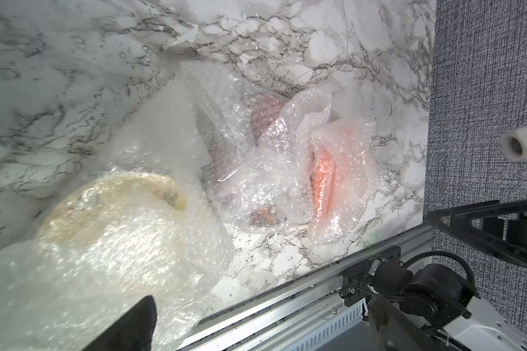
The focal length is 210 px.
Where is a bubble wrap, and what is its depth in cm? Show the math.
Location: (131, 238)
Edges: (59, 202), (186, 334)
Apparent size = √((186 - 59)² + (334 - 202)²) = 183 px
Actual size ≈ 15.3 cm
Depth = focal length · actual size / apparent size = 210 · 15.3 / 183 = 17.6 cm
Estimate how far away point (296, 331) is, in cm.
35.4
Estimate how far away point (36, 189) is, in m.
0.177
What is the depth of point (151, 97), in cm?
21.6
